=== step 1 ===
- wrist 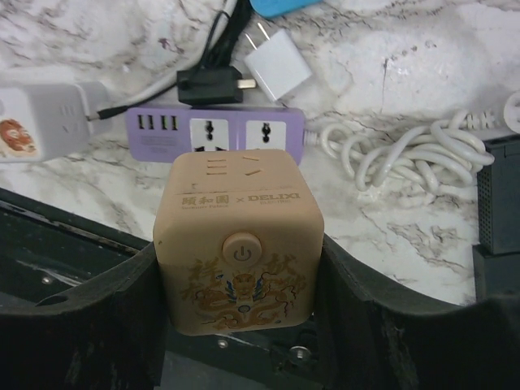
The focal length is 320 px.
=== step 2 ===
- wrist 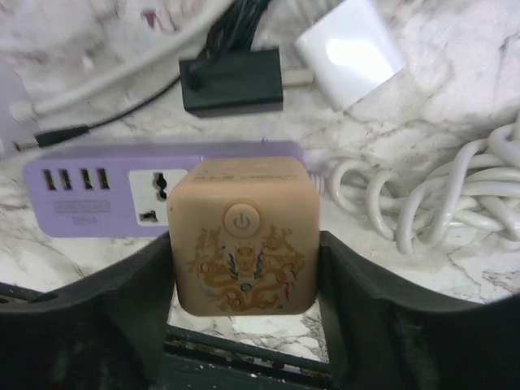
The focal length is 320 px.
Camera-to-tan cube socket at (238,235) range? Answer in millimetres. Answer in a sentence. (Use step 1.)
It's roughly 102 millimeters from the lens.

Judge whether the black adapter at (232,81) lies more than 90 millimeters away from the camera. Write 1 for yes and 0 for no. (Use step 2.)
1

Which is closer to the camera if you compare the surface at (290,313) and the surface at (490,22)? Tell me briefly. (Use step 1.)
Closer: the surface at (290,313)

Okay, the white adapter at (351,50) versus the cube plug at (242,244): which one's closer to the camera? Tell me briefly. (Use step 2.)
The cube plug, by the look of it.

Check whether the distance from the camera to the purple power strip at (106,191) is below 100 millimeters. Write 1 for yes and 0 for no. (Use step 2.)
0

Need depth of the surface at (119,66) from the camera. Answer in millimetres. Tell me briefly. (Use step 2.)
Roughly 182 millimeters from the viewpoint.

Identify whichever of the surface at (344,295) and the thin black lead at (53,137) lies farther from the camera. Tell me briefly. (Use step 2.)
The thin black lead at (53,137).

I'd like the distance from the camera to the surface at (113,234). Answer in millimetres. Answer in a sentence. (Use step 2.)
I'd say 188 millimeters.

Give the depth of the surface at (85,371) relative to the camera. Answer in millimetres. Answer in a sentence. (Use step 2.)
It's about 63 millimeters away.

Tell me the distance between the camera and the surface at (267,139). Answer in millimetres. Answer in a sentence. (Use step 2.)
The camera is 195 millimeters from the surface at (267,139).

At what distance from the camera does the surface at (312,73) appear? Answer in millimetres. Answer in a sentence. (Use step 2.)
It's roughly 158 millimeters from the lens.

